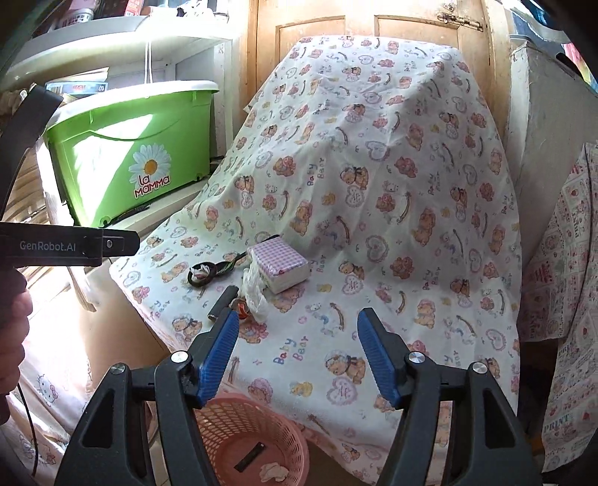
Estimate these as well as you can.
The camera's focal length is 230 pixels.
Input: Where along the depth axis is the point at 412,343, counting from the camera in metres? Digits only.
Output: 0.200
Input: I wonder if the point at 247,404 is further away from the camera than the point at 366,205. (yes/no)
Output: yes
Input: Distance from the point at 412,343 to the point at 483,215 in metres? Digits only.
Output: 0.244
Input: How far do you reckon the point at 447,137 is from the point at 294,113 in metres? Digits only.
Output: 0.264
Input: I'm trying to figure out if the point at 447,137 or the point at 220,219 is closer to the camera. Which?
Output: point at 447,137
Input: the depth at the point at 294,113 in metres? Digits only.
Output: 0.359
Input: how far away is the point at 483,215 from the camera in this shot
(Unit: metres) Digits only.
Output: 0.274
